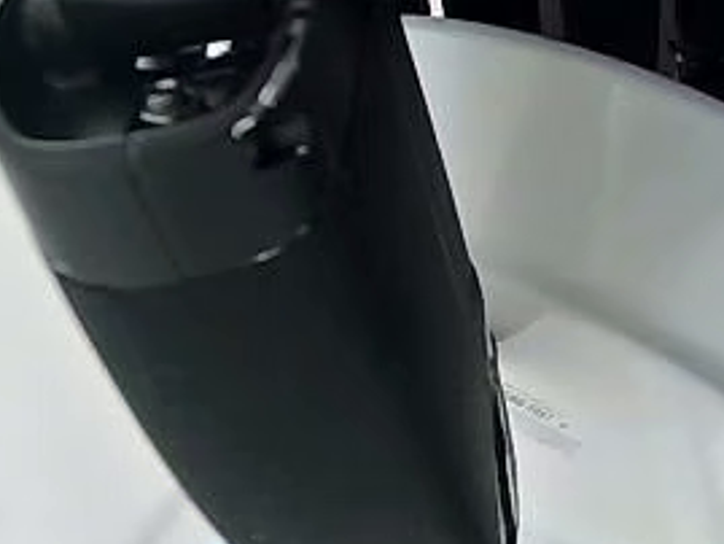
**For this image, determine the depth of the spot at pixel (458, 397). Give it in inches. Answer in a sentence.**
The spot at pixel (458, 397) is at a depth of 3.3 inches.

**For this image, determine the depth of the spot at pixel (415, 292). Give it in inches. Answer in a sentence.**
The spot at pixel (415, 292) is at a depth of 3.0 inches.

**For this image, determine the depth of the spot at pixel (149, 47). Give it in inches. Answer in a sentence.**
The spot at pixel (149, 47) is at a depth of 2.4 inches.

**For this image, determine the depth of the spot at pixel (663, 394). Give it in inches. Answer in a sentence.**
The spot at pixel (663, 394) is at a depth of 4.8 inches.

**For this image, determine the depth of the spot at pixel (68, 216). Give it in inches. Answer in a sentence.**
The spot at pixel (68, 216) is at a depth of 2.4 inches.

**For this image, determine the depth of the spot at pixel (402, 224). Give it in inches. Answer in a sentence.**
The spot at pixel (402, 224) is at a depth of 2.9 inches.

